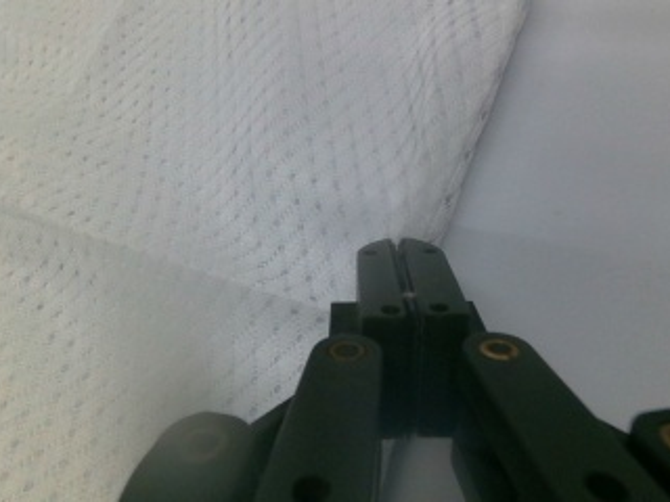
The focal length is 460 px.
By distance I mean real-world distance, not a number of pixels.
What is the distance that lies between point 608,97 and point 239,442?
4.87 inches

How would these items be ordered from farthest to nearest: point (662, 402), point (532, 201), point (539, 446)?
1. point (532, 201)
2. point (662, 402)
3. point (539, 446)

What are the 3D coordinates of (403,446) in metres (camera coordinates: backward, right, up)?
(-0.099, 0.015, -0.043)

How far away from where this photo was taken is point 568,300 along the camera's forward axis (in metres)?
0.106

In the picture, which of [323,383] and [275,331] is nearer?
[323,383]

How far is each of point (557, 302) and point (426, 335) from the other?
49 millimetres

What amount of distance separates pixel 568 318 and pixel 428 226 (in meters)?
0.040

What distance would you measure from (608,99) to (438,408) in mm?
96

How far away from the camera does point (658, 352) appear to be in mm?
97

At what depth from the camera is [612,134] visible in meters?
0.115

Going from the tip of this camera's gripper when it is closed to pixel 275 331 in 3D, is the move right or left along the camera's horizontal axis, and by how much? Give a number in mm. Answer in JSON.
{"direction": "left", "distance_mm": 29}

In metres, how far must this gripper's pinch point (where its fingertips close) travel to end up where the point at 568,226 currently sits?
0.046

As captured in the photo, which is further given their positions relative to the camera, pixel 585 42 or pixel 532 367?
pixel 585 42

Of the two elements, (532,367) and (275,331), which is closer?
(532,367)

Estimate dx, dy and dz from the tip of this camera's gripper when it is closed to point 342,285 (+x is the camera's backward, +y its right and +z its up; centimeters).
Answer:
(-0.1, -1.2, -0.2)

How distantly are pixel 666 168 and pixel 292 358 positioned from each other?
0.104 meters

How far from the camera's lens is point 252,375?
0.109 meters

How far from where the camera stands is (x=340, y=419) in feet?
0.188

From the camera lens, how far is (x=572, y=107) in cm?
12.0

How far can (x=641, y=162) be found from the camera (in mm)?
111

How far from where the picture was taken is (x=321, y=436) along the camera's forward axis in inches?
2.15

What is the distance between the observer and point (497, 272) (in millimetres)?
112

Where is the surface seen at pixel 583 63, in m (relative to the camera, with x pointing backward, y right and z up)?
(-0.123, 0.069, 0.052)

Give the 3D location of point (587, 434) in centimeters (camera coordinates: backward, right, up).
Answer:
(-5.2, 3.0, -2.2)

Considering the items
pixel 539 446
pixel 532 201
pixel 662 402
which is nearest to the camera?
pixel 539 446

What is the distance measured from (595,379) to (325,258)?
2.75 inches

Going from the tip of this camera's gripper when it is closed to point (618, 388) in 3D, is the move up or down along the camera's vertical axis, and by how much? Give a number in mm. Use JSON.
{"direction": "down", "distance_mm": 24}
